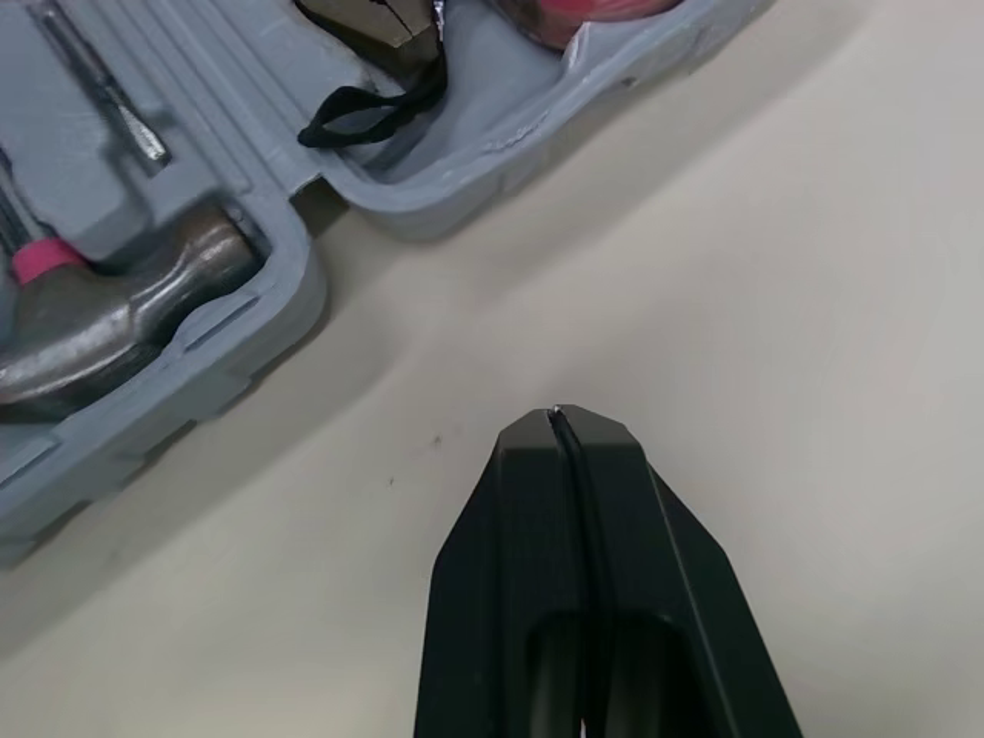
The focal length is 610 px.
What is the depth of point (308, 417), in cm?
11.9
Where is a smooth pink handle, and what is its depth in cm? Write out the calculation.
Pixel: (46, 254)
Edges: (12, 269), (72, 249)
Apparent span = sqrt((72 - 12)^2 + (269 - 249)^2) = 63 px
True span: about 1.2 cm
Distance = focal length * true span / apparent span = 610 * 1.2 / 63 = 11.6 cm
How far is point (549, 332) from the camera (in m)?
0.118
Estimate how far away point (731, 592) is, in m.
0.060
